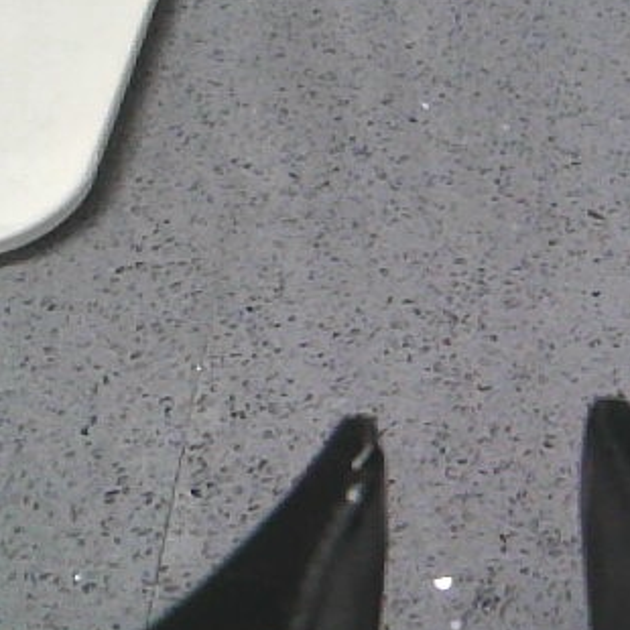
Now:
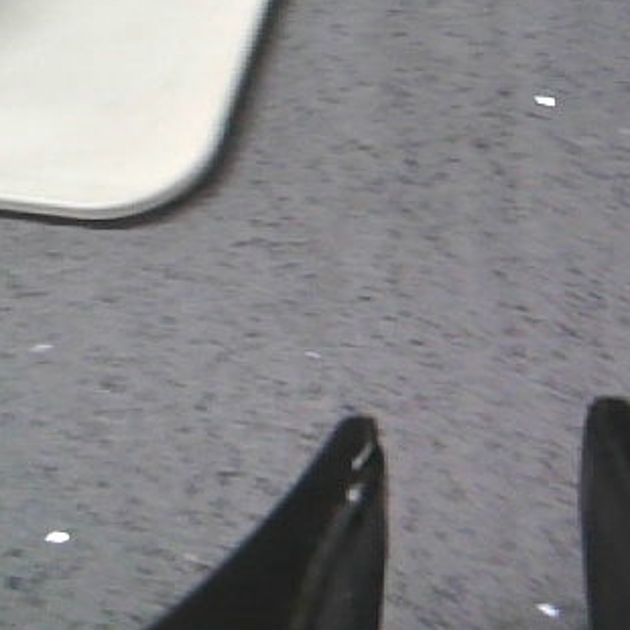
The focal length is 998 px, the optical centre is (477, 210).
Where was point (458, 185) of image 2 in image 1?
[341, 193]
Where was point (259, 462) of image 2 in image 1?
[145, 477]
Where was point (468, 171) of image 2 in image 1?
[350, 178]
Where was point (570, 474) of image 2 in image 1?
[462, 454]
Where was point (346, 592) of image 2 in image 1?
on the gripper
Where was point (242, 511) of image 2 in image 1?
[129, 526]
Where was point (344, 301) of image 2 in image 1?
[229, 313]
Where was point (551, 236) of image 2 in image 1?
[435, 232]
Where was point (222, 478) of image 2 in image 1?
[108, 497]
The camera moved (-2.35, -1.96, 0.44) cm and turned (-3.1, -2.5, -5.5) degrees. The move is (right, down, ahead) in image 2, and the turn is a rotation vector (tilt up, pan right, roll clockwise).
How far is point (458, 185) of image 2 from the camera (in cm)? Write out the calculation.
In image 1: (341, 193)
Lens distortion: small
Corrected for the turn = (341, 193) rotated by (3.1, 2.5, 5.5) degrees = (390, 128)
Parallax in x = 390 - 458 = -68 px
Pixels from centre = 390 - 477 = -87 px
Depth = (focal length · move right - pixels from centre · move ahead) / parallax = (998 · (-2.35) - (-87) · 0.44) / (-68) = (-2345.3 - (-38.28)) / (-68) = -2307.02 / (-68) = 33.9 cm
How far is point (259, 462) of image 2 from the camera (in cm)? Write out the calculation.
In image 1: (145, 477)
Lens distortion: small
Corrected for the turn = (145, 477) rotated by (3.1, 2.5, 5.5) degrees = (176, 387)
Parallax in x = 176 - 259 = -83 px
Pixels from centre = 176 - 477 = -301 px
Depth = (focal length · move right - pixels from centre · move ahead) / parallax = (998 · (-2.35) - (-301) · 0.44) / (-83) = (-2345.3 - (-132.44)) / (-83) = -2212.86 / (-83) = 26.7 cm
